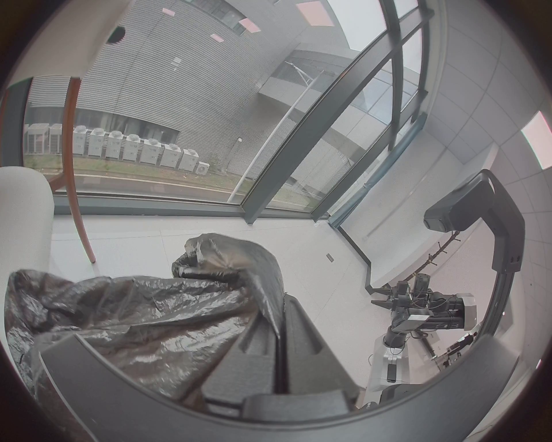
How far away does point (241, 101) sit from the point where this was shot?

2ft

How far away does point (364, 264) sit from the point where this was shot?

8ft

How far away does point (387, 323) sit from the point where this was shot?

5ft

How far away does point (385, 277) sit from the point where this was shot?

5ft

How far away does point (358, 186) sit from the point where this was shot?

8ft

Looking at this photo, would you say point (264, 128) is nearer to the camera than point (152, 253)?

no

